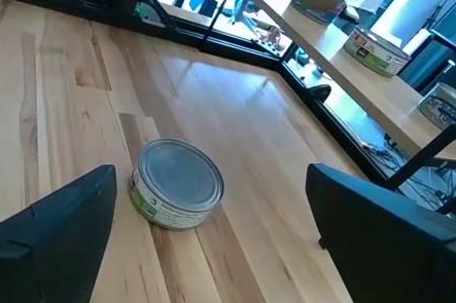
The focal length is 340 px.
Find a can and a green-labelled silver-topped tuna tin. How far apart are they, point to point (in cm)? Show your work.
Can: pixel (376, 52), depth ≈ 44.5 cm
Green-labelled silver-topped tuna tin: pixel (176, 182), depth ≈ 29.3 cm
Offset across the image ≈ 30.1 cm
Depth offset = 44.5 - 29.3 = 15.2 cm
Total distance = √(offset across the image² + depth offset²) = √(30.1² + 15.2²) = 33.7 cm
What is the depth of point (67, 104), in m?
0.360
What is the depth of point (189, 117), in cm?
44.5
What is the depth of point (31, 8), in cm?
48.3
